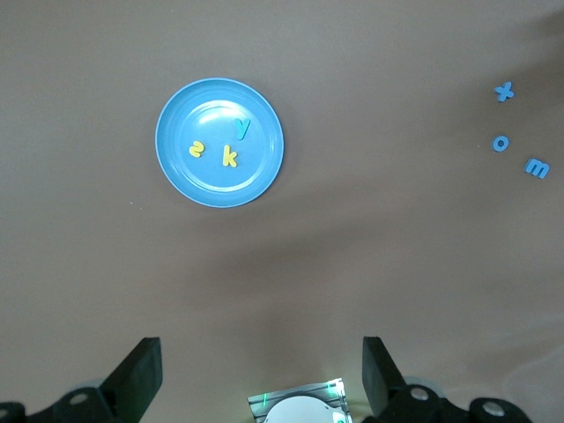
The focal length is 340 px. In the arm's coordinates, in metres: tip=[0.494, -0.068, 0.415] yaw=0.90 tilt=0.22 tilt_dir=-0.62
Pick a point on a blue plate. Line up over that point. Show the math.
Blue plate: at (218, 136)
Where the gripper would land: (274, 179)
Error right in the picture ~ -0.088 m
Error up in the picture ~ 0.068 m
Picture right, in the arm's axes = (cos(yaw), sin(yaw)) = (cos(0.90), sin(0.90)) = (0.622, 0.783)
Picture up, in the arm's axes = (-sin(yaw), cos(yaw)) = (-0.783, 0.622)
Move = error right * picture right + error up * picture up = -0.088 * (0.622, 0.783) + 0.068 * (-0.783, 0.622) = (-0.108, -0.027) m
Goal = tip + move = (0.494, -0.068) + (-0.108, -0.027) = (0.386, -0.095) m
Distance to move = sqrt((-0.108)**2 + (-0.027)**2) = 0.111 m
Lined up already (within 0.02 m)? 0.111 >= 0.02, so no
